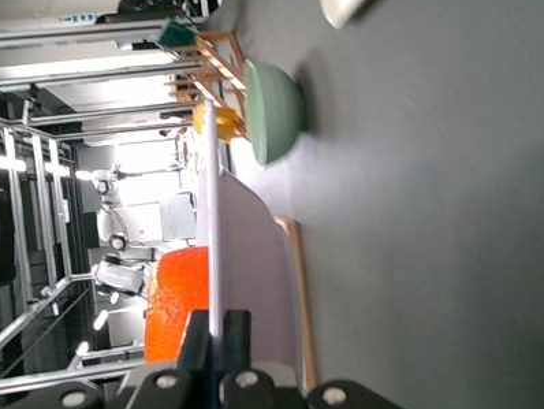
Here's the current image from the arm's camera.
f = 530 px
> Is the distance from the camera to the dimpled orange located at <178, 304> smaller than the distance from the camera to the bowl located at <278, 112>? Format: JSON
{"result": true}
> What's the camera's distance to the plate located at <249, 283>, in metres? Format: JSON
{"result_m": 0.172}
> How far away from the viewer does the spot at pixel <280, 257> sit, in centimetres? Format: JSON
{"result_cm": 17.9}
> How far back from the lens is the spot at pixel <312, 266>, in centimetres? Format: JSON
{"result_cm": 68.8}
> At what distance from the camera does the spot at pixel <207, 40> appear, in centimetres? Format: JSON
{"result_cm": 119.6}
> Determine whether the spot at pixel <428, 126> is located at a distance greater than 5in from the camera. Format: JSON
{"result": true}
